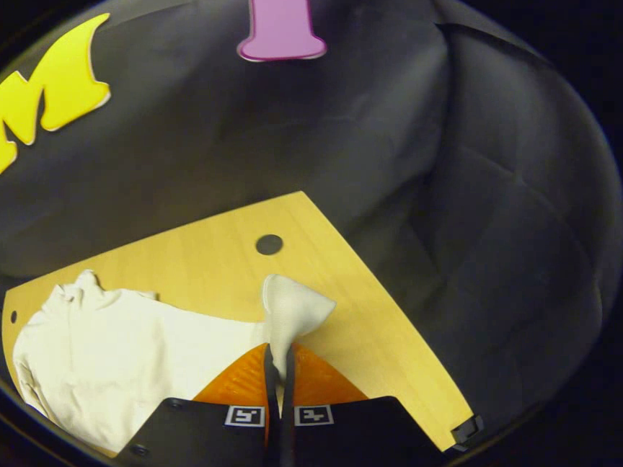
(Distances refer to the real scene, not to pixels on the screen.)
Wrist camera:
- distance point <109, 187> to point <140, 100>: 0.206 m
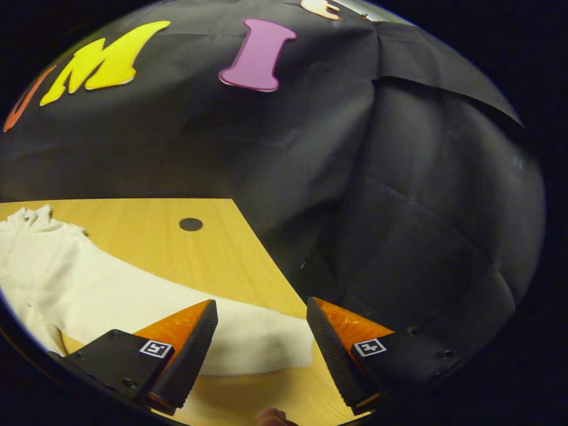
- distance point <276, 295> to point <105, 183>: 0.544 m
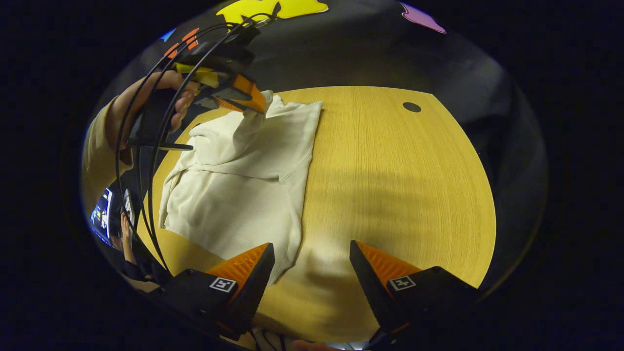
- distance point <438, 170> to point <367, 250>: 0.241 m
